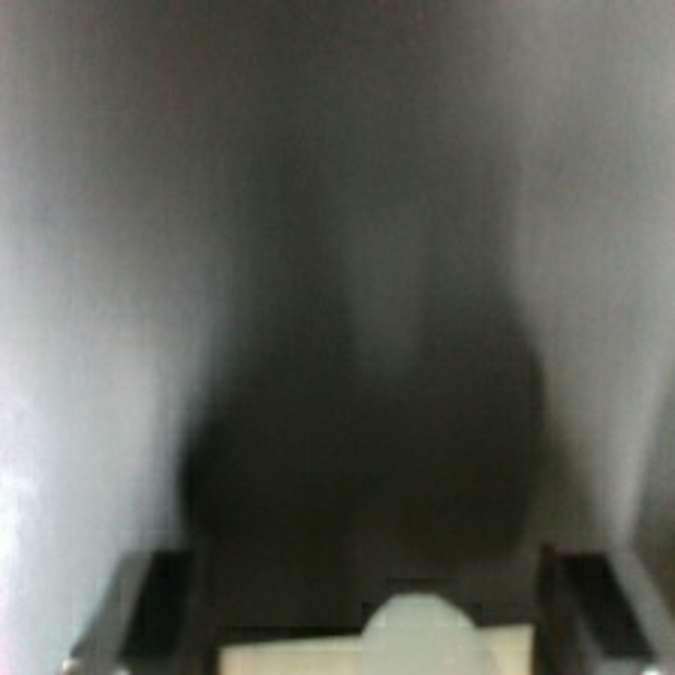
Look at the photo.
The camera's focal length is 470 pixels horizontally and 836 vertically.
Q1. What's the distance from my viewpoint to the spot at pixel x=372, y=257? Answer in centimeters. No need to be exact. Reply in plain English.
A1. Maybe 8 cm.

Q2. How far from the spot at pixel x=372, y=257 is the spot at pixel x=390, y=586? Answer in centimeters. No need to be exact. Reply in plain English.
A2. I get 4 cm.

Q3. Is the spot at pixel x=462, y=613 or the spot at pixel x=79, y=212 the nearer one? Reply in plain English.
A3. That's the spot at pixel x=79, y=212.

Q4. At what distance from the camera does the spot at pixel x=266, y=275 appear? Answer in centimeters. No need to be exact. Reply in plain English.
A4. Looks like 8 cm.

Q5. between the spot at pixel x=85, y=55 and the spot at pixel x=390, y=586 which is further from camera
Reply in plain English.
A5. The spot at pixel x=390, y=586 is deeper.

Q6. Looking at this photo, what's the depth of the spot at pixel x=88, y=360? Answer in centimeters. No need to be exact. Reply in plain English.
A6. That's 8 cm.

